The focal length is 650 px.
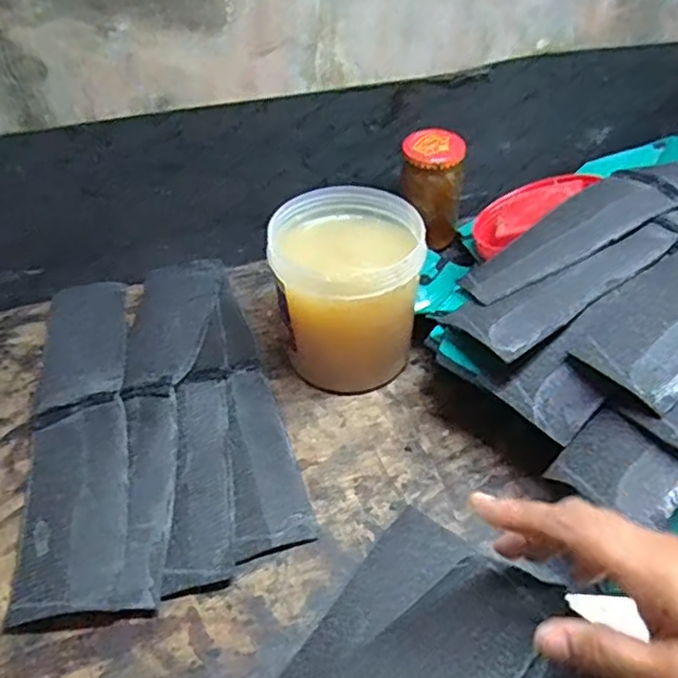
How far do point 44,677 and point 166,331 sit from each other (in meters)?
0.29

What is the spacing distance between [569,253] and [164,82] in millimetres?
388

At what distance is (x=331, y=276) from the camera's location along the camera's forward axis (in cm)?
45.7

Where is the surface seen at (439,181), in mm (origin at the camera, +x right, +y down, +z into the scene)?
(98, -153, 637)

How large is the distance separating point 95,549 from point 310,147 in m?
0.43

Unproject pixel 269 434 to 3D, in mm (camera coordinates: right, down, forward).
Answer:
(-55, 75, 516)

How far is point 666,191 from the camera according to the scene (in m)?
0.51

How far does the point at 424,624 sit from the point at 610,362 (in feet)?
0.66

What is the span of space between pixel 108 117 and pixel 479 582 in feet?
1.67

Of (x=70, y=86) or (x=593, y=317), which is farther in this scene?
(x=70, y=86)

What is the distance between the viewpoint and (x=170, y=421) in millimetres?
505

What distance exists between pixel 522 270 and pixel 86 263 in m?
0.45

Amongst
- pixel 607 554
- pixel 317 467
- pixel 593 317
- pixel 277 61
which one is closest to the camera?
pixel 607 554

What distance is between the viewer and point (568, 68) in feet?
2.28

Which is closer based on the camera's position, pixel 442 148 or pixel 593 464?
pixel 593 464

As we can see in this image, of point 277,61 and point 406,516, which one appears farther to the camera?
point 277,61

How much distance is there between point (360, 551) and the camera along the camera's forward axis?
1.461ft

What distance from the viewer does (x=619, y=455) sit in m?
0.41

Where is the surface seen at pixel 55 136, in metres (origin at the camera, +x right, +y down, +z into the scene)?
(-0.263, -0.188, 0.607)

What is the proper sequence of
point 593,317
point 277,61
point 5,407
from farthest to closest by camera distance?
point 277,61 > point 5,407 > point 593,317

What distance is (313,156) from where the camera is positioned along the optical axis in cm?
67.4

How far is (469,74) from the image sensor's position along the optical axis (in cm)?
65.8

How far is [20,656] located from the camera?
398 millimetres
